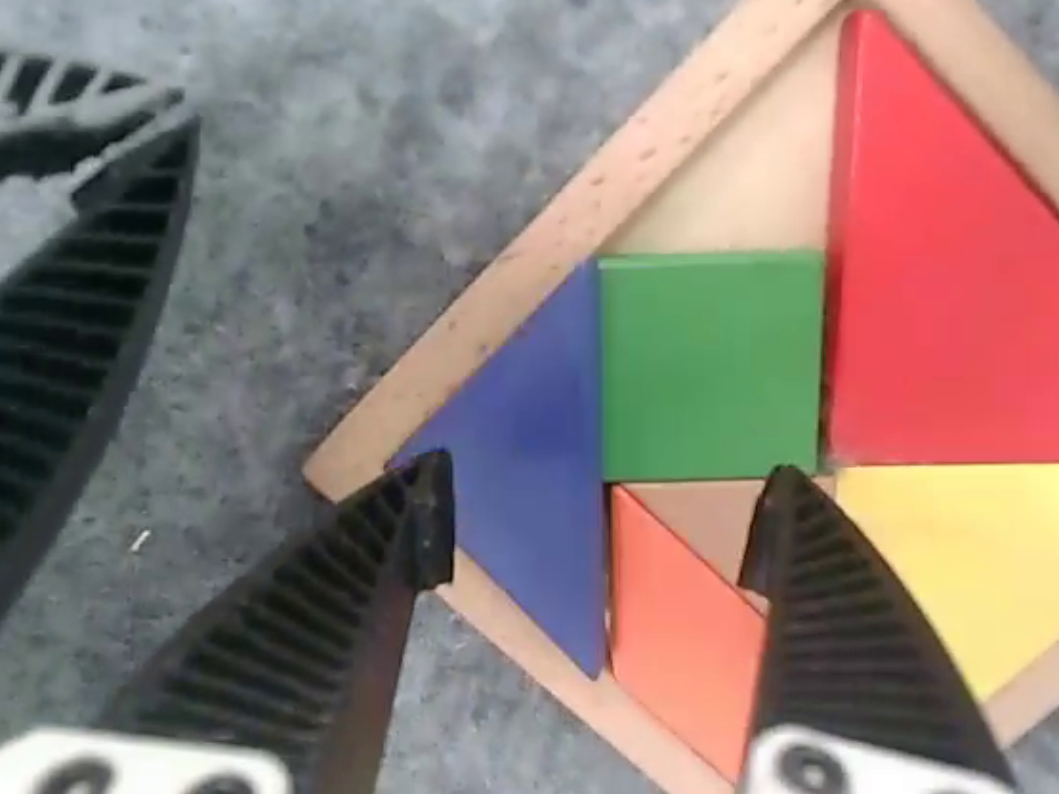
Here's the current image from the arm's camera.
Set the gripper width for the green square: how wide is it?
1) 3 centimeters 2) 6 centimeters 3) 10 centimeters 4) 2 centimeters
1
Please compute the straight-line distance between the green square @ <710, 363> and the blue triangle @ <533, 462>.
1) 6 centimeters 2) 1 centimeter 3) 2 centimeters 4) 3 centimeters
4
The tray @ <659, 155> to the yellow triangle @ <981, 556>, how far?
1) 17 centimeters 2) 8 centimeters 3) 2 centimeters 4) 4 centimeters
2
